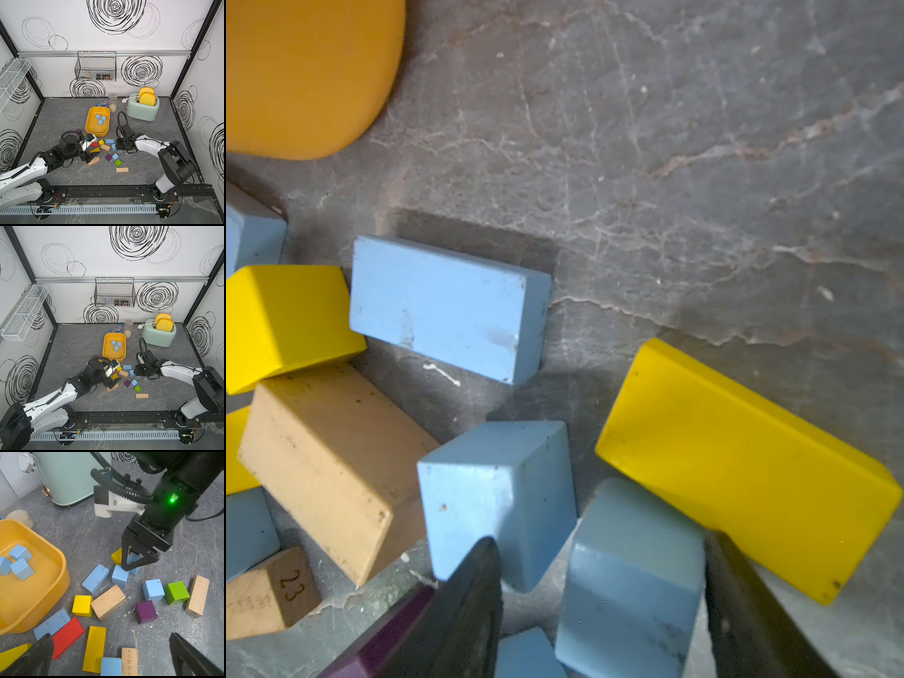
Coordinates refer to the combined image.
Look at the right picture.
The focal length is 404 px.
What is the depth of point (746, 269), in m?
0.100
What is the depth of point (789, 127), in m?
0.093
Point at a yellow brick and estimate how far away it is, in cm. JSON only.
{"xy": [743, 464], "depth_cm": 9.0}
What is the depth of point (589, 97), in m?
0.108
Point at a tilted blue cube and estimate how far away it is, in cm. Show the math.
Pixel: (632, 588)
Endpoints: (567, 568), (700, 604)
Apparent size = √((700 - 567)² + (604 - 568)²) = 138 px
True size ≈ 2.9 cm
Depth = focal length · true size / apparent size = 404 · 2.9 / 138 = 8.5 cm
